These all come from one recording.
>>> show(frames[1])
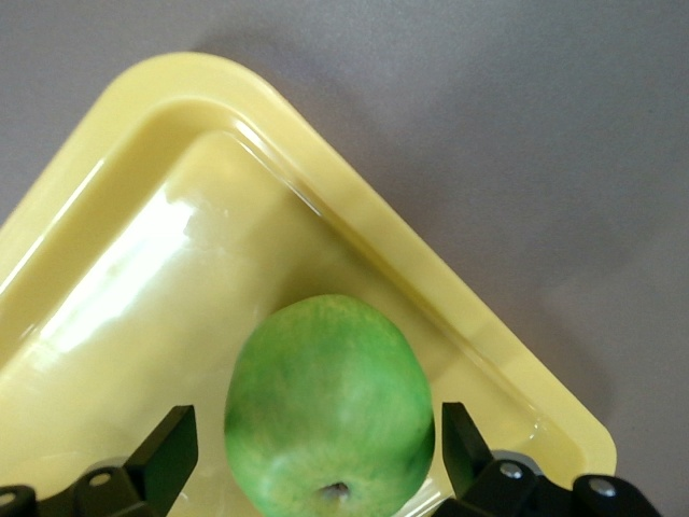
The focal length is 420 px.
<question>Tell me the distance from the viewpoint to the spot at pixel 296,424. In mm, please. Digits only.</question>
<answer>123</answer>
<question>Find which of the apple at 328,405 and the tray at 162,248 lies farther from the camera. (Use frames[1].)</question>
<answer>tray</answer>
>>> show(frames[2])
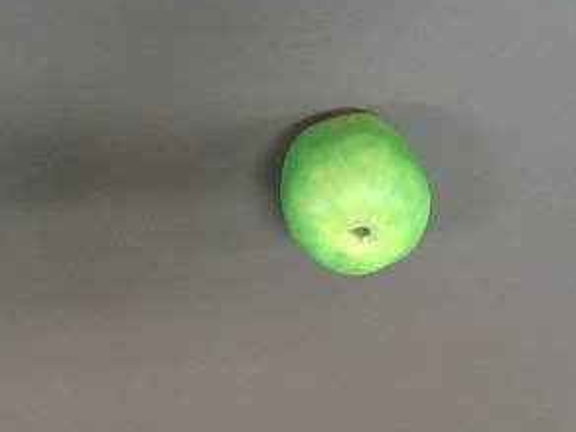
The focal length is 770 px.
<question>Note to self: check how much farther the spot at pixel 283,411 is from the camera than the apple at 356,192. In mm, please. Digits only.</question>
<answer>145</answer>
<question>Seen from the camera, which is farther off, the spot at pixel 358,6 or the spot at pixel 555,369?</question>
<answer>spot at pixel 555,369</answer>
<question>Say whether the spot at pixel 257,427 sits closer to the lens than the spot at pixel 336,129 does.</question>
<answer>No</answer>
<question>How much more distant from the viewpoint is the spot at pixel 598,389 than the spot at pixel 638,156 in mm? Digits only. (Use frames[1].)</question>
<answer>42</answer>
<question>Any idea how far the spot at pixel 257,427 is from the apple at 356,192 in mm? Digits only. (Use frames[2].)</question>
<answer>226</answer>
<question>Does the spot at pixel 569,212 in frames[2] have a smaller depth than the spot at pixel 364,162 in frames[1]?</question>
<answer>No</answer>
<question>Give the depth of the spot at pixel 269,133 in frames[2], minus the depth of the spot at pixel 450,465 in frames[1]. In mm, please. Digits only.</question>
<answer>293</answer>
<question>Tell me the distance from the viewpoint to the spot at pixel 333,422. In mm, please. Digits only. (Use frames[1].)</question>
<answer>123</answer>
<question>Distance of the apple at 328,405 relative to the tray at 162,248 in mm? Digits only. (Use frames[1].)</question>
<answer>98</answer>
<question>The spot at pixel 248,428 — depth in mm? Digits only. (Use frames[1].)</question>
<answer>129</answer>
